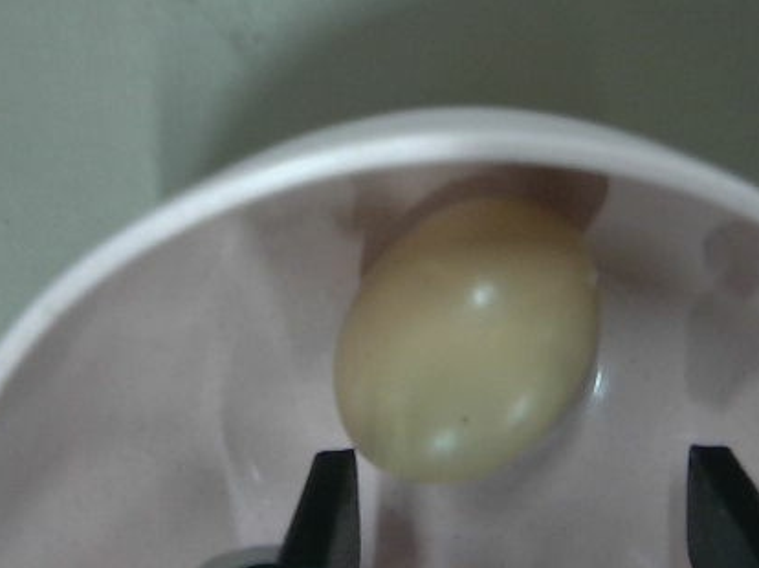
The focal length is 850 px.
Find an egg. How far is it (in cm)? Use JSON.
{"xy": [468, 341], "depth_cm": 14.1}
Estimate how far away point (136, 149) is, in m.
0.166
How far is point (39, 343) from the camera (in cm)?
10.4
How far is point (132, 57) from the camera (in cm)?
15.9
